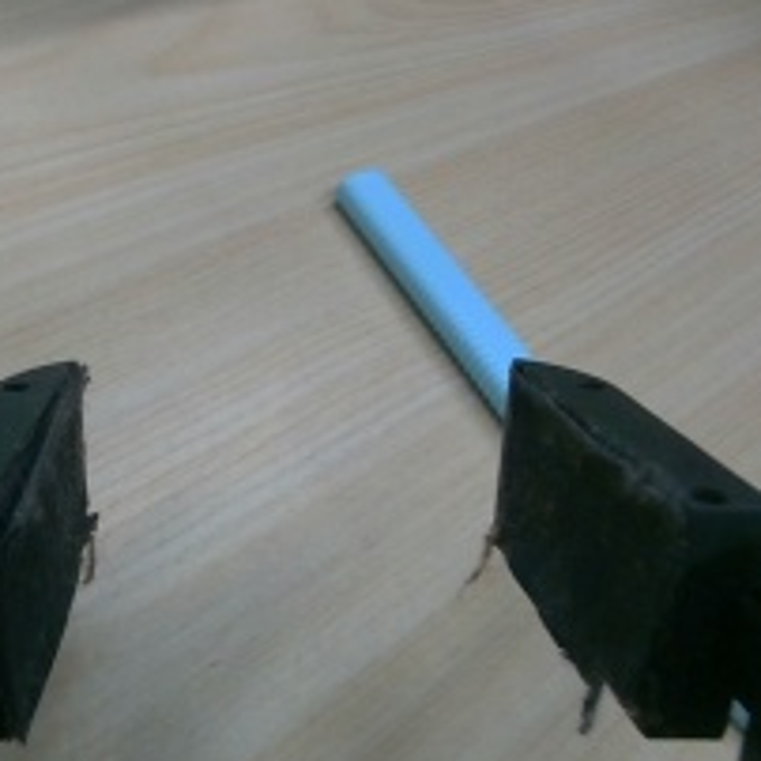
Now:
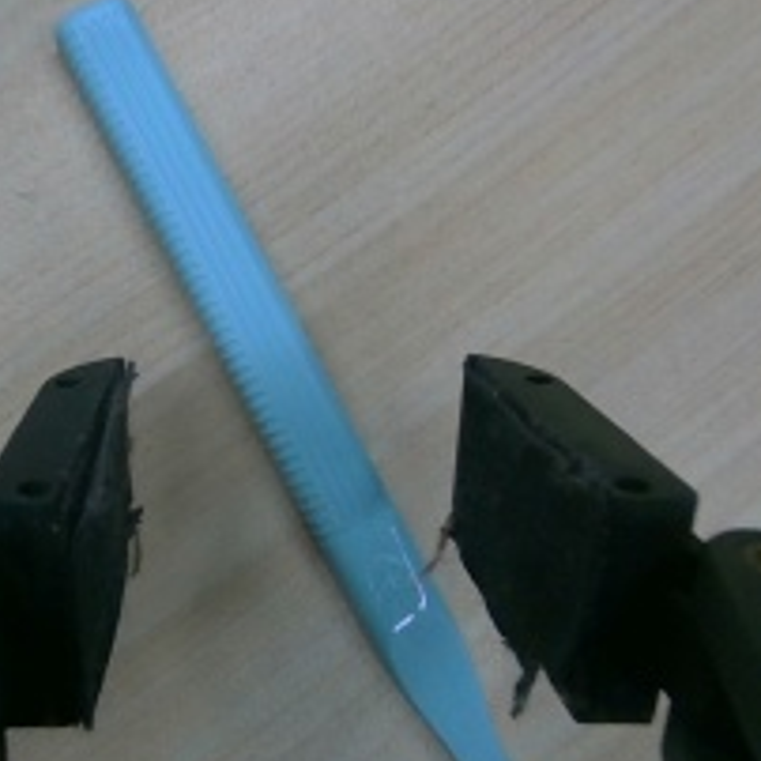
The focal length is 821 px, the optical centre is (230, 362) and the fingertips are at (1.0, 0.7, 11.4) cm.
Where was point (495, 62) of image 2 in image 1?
[616, 246]
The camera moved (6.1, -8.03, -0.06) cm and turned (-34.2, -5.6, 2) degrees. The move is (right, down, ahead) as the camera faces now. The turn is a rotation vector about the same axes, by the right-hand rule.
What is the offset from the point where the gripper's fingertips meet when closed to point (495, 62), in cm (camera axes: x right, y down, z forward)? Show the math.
Match in image 1: (616, 246)
Lens distortion: small
With the camera's turn undone = (616, 246) rotated by (34.2, 5.6, -2) degrees = (868, -442)
Shift in y = -442 - 62 = -504 px
Pixels from centre = -442 - 362 = -804 px
Depth = (focal length * move down - pixels from centre * move ahead) / shift = (821 * (-8.03) - (-804) * (-0.06)) / (-504) = (-6592.63 - 48.24) / (-504) = -6640.87 / (-504) = 13.2 cm
Right of the camera = (x - centre x) * depth / focal length = (495 - 230) * 13.2 / 821 = 4.3 cm
Down from the camera = (y - centre y) * depth / focal length = (62 - 362) * 13.2 / 821 = -4.8 cm
From the fingertips = (right, down, depth) - fingertips = (4.3, -4.8, 13.2) - (1.0, 0.7, 11.4) = (3.3, -5.5, 1.8) cm
Between the fingers? no
